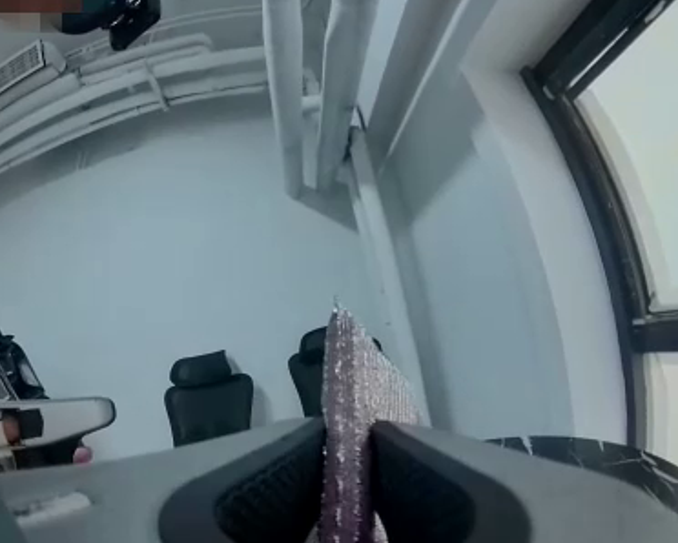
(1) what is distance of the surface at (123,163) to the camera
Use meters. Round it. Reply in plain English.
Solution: The surface at (123,163) lies at roughly 1.7 m from the camera.
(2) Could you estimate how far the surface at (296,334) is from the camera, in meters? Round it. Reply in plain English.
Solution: Judging by eye, the surface at (296,334) is 1.6 m from the camera.
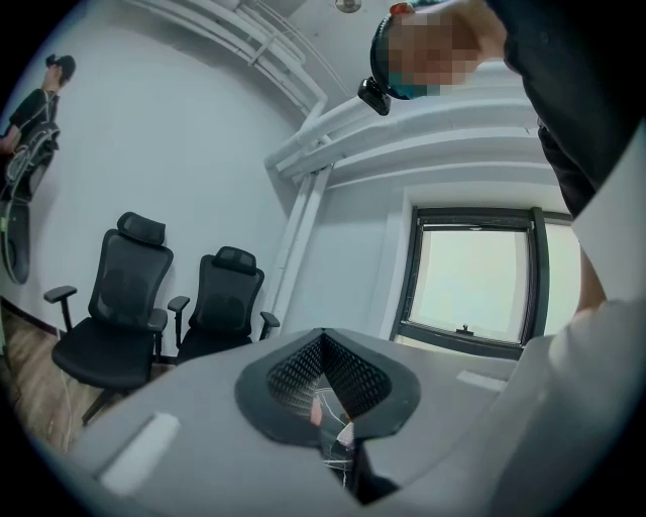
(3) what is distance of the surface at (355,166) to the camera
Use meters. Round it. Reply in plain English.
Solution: The surface at (355,166) lies at roughly 1.1 m from the camera.
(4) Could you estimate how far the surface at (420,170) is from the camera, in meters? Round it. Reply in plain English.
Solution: Judging by eye, the surface at (420,170) is 0.9 m from the camera.
